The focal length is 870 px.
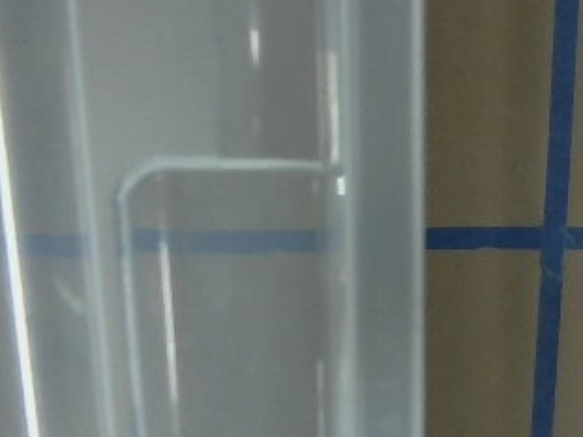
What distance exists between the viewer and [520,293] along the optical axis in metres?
0.37

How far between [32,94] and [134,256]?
0.245 feet

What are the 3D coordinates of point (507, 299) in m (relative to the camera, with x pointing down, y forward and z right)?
(0.035, 0.370, 0.093)

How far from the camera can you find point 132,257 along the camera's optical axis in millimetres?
368

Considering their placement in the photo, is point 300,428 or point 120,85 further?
point 300,428

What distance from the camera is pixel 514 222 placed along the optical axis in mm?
360

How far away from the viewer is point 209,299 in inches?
14.66

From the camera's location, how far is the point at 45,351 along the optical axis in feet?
1.25

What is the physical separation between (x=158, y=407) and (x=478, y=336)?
14.1 cm

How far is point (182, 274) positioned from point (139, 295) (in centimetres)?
2.0

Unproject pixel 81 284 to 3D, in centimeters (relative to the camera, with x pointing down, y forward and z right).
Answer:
(2.6, 37.1, -8.5)

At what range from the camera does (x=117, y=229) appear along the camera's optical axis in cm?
36.4

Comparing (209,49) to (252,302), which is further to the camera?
(252,302)

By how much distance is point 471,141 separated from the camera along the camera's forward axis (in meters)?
0.35

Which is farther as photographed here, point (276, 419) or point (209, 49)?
point (276, 419)

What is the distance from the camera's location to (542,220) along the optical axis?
0.36 m

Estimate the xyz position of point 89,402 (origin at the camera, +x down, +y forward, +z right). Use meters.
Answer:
(0.077, 0.387, -0.085)

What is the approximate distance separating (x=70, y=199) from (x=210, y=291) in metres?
0.07

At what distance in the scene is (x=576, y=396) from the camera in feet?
1.26

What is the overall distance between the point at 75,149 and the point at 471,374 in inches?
7.51

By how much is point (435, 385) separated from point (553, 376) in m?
0.05
